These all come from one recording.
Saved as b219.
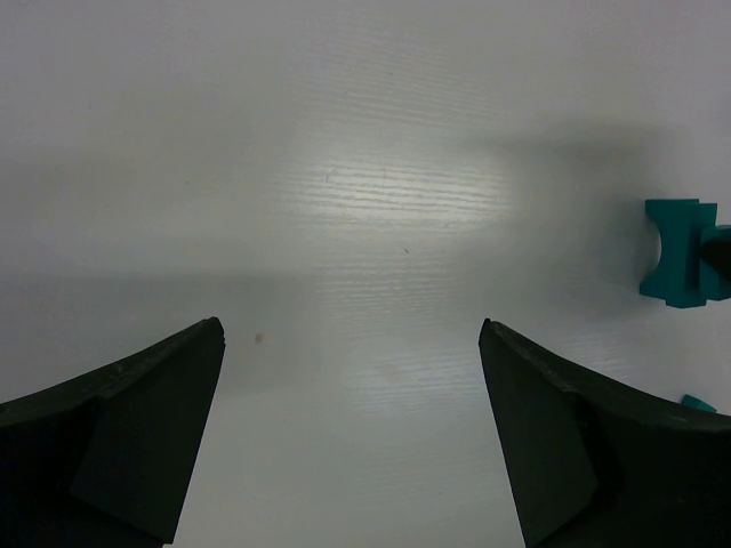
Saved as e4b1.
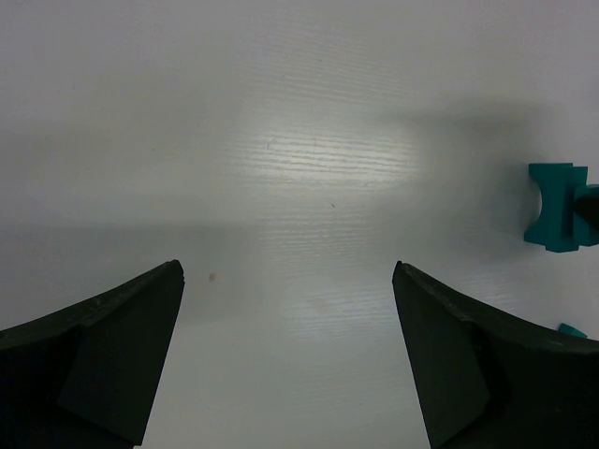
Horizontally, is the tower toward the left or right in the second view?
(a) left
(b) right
(b) right
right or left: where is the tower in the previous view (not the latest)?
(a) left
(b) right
(b) right
